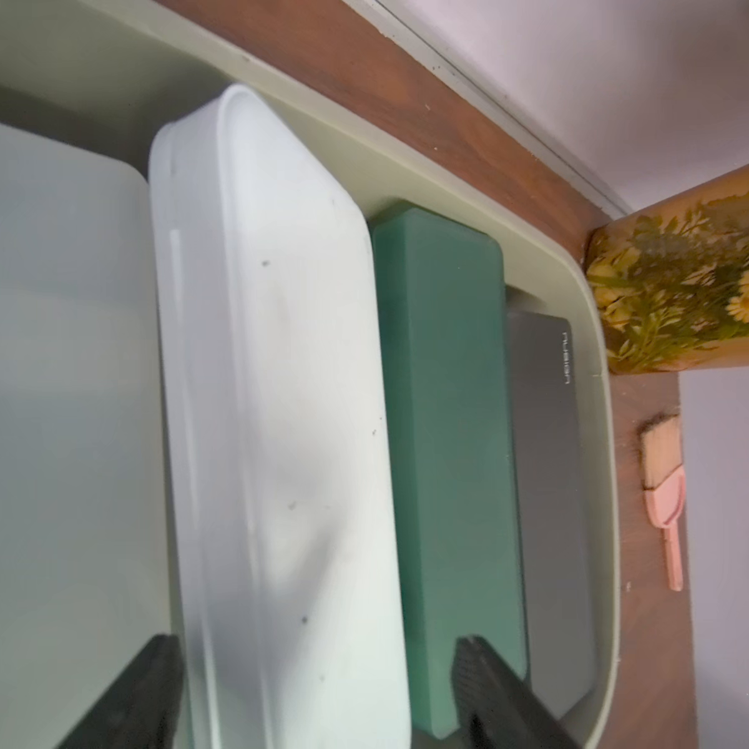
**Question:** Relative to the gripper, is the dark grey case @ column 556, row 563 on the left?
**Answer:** no

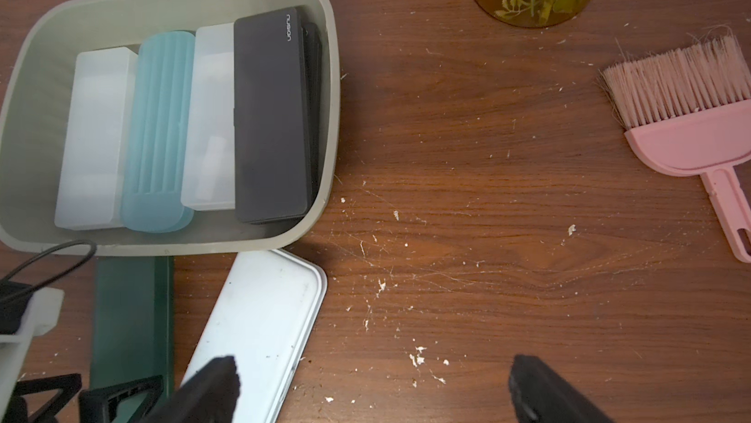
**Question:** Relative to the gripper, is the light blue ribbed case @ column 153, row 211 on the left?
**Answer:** yes

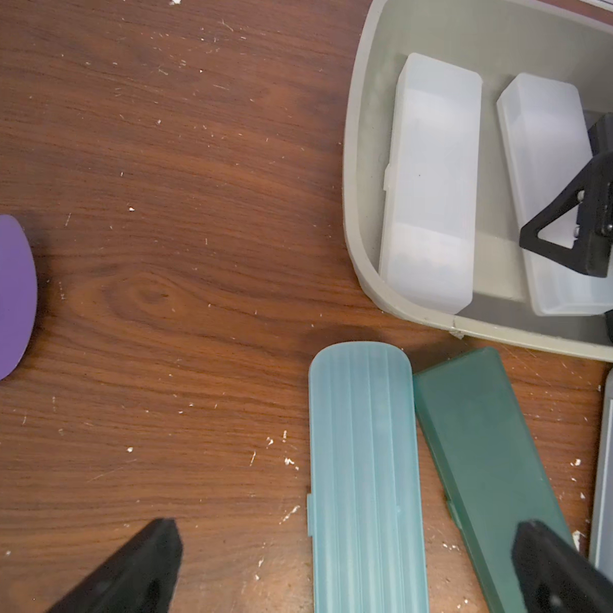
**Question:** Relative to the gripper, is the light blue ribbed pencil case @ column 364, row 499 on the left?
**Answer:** no

